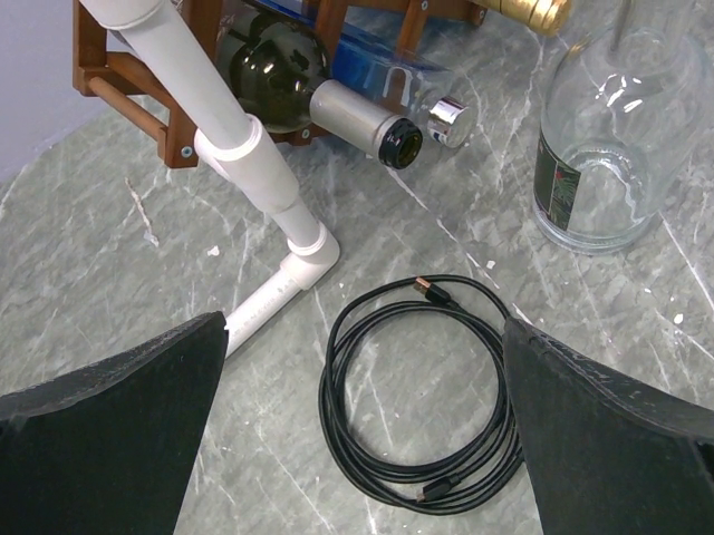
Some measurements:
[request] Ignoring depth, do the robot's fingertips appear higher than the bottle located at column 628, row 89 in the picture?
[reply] no
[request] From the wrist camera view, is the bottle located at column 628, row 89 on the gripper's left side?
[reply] no
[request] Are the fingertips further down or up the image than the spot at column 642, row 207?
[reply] down
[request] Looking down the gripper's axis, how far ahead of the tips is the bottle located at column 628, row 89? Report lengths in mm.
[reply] 156
